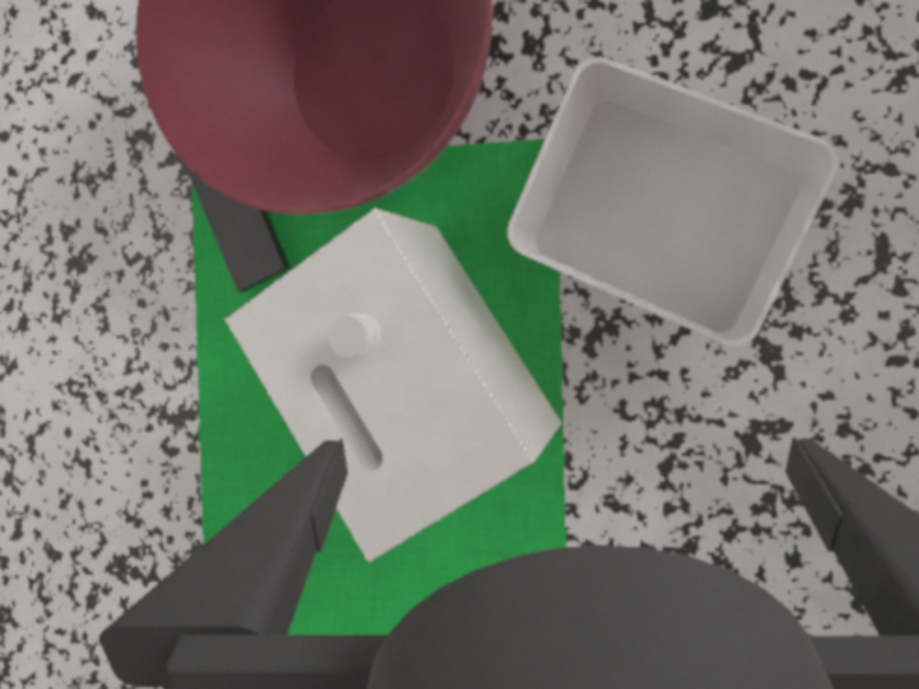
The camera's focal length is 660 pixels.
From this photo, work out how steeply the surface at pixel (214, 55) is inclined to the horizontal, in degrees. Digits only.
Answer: 62
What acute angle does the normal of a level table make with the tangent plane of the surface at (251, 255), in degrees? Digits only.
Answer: 90
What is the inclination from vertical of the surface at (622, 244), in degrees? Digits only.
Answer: 90
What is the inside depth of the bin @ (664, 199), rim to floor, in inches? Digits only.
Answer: 2.2
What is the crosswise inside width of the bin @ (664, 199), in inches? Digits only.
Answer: 3.3
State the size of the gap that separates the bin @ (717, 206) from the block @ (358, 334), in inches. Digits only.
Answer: 1.4
